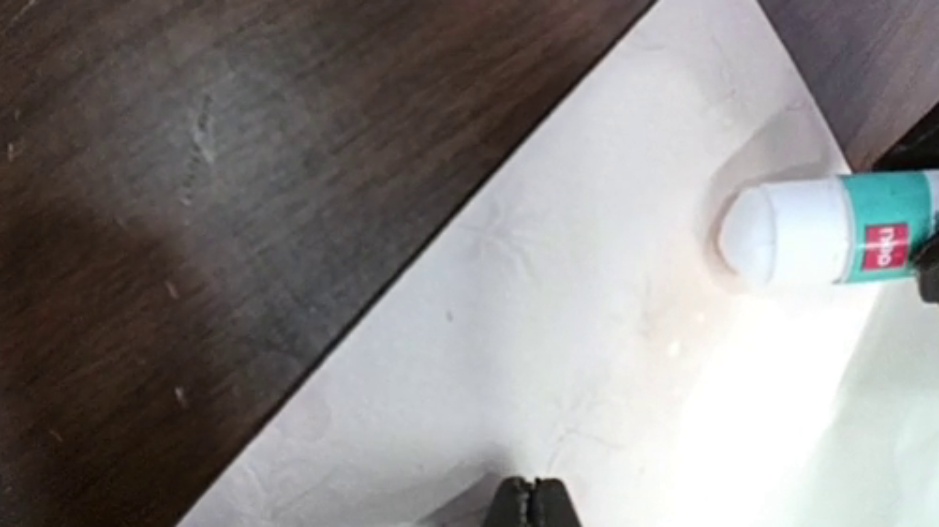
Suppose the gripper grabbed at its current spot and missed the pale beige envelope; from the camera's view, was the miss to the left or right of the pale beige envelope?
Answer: Left
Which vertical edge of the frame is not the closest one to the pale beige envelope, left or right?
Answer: Left
